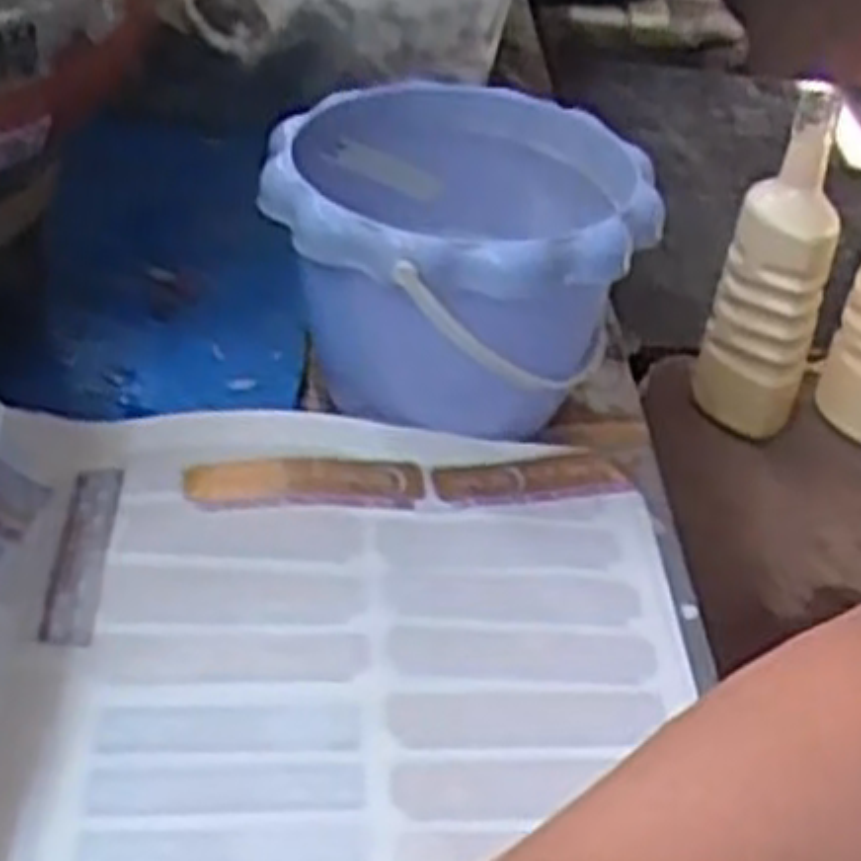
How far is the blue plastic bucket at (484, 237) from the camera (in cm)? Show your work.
Endpoints: (261, 211), (665, 211)
Physical size ~ 16.9 cm
Size in the image = 665 - 261 = 404 px
Focal length ~ 1460 px
Depth = focal length * physical size / size in the image = 1460 * 16.9 / 404 = 61.1 cm
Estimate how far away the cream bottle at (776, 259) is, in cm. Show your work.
Endpoints: (829, 84), (731, 432)
Physical size ~ 27.7 cm
Size in the image = sqrt((829 - 731)**2 + (432 - 84)**2) = 362 px
Depth = focal length * physical size / size in the image = 1460 * 27.7 / 362 = 111.7 cm
